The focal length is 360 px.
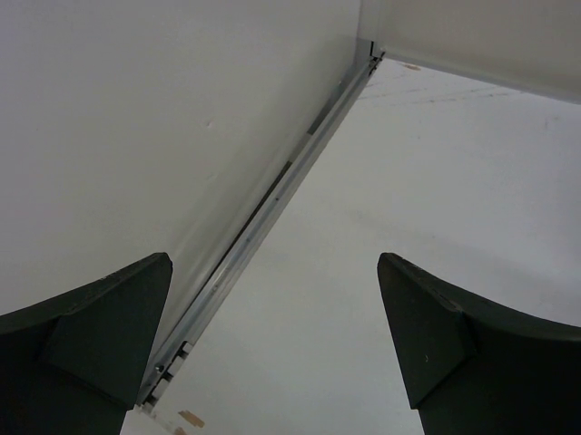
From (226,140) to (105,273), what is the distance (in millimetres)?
204

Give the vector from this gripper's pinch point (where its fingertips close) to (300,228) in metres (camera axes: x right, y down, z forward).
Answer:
(0.017, -0.008, 0.349)

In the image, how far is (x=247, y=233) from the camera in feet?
1.775

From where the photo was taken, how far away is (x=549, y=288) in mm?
422

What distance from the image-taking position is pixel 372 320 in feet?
1.384

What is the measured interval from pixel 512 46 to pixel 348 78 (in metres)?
0.292

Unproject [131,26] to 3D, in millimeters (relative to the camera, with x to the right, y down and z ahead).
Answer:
(-120, -145, 260)

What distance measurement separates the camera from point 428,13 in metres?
0.616

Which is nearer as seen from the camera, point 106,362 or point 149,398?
point 106,362

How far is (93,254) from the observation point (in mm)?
312

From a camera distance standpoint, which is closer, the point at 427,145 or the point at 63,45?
the point at 63,45

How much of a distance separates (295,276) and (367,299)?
94mm

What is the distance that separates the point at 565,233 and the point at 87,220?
0.550 m

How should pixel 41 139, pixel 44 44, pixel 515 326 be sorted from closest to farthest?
1. pixel 515 326
2. pixel 44 44
3. pixel 41 139

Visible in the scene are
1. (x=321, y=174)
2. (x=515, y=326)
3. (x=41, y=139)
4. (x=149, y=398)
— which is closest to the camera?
(x=515, y=326)

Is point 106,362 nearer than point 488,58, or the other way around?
point 106,362

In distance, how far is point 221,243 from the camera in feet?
1.723

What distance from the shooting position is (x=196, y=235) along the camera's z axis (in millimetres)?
455

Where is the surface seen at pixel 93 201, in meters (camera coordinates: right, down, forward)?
(-0.164, -0.017, 0.290)

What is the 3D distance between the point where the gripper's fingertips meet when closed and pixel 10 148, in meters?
0.193

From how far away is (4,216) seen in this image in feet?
0.757

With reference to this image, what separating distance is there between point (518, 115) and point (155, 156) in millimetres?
561

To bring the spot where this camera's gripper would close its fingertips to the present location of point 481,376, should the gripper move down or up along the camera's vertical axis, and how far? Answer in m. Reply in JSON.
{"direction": "down", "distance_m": 0.017}

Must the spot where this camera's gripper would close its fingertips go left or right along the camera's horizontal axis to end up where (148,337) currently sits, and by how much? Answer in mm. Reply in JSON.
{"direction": "left", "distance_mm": 44}

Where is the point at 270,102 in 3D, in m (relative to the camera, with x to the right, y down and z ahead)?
(-0.032, -0.169, 0.498)

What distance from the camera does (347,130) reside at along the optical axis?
1.928ft

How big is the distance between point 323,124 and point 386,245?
0.275 m
